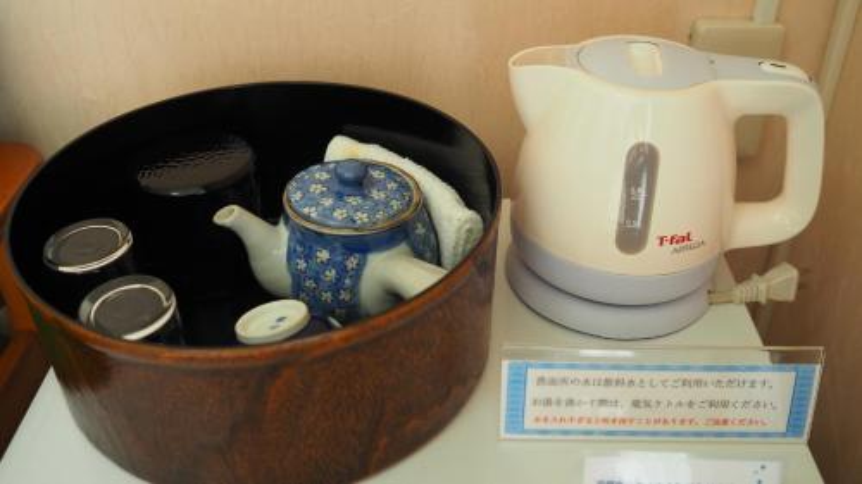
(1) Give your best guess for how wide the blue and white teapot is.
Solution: About 14.7 cm.
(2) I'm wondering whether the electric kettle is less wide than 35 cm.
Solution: Yep.
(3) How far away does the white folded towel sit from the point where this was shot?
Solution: About 84.5 cm.
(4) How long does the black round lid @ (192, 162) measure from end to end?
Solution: About 8.8 cm.
